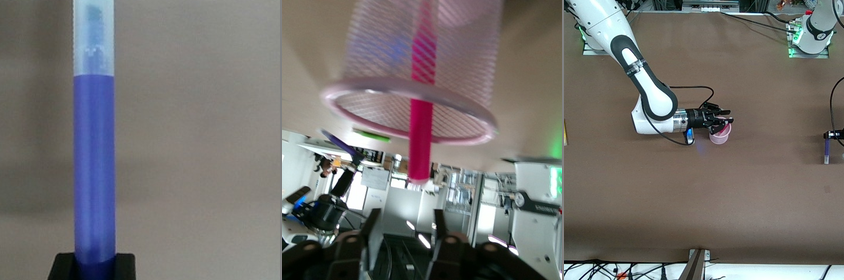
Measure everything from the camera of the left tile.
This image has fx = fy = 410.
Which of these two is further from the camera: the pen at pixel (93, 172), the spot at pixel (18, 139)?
spot at pixel (18, 139)

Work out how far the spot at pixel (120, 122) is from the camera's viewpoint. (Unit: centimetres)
23

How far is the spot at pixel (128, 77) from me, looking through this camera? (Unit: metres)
0.22

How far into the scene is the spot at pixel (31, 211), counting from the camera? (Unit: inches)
9

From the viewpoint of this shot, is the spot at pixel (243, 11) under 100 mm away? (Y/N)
N

